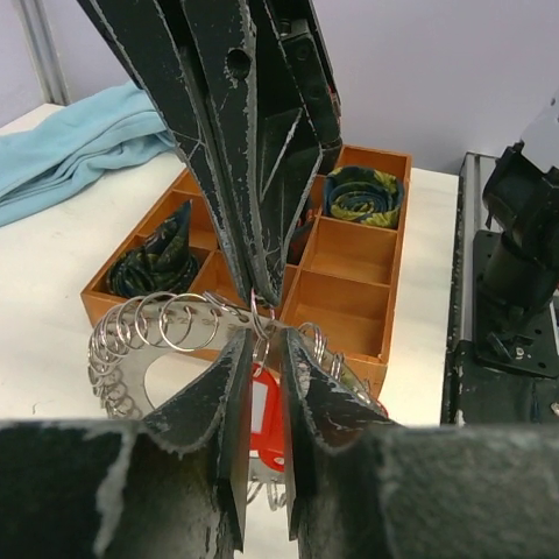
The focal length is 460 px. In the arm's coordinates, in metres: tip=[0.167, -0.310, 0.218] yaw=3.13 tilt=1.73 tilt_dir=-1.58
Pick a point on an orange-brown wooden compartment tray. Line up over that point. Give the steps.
Orange-brown wooden compartment tray: pixel (341, 288)
Spot straight below the gripper: (270, 555)
Gap right in the image ≈ 0.066 m
Gap up in the image ≈ 0.206 m
Image right, in the arm's axes = (cos(yaw), sin(yaw)) = (cos(3.13), sin(3.13)) = (-1.000, 0.012)
Image up, in the arm's axes = (-sin(yaw), cos(yaw)) = (-0.012, -1.000)
Move = gap right · image right + gap up · image up = 0.066 · (-1.000, 0.012) + 0.206 · (-0.012, -1.000) = (-0.068, -0.205) m
Target = tip + move = (0.167, -0.310) + (-0.068, -0.205) = (0.099, -0.515) m
Distance to move = √((-0.068)² + (-0.205)²) = 0.216 m
Already lined up (within 0.02 m)? 0.216 ≥ 0.02, so no
